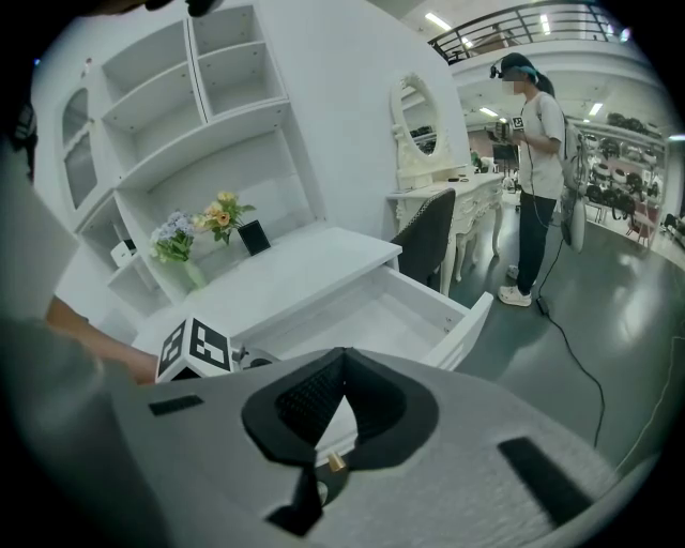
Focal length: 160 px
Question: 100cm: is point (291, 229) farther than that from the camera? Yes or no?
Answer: No

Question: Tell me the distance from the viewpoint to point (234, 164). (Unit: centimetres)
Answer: 57.9cm

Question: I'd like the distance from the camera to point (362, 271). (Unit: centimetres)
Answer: 33.0cm

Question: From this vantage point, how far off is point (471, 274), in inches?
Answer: 47.4in

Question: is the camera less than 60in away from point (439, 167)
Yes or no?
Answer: Yes

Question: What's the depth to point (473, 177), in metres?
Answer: 0.923m

